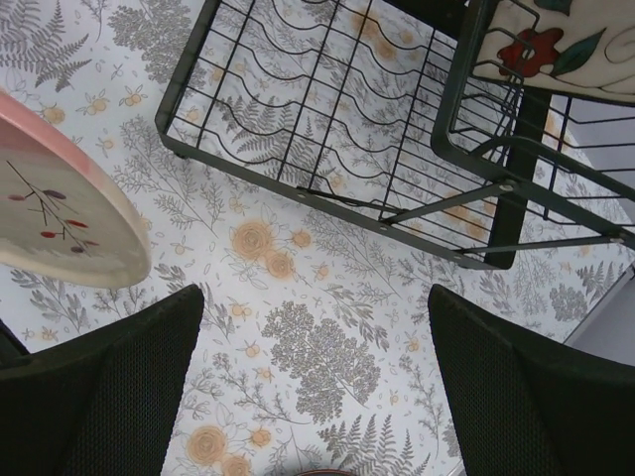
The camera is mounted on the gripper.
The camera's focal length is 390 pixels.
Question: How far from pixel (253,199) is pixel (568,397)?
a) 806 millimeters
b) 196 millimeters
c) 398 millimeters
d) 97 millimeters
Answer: c)

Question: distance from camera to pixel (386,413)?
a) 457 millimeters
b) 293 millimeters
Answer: a)

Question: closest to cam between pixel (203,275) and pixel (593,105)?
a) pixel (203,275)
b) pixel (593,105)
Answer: a)

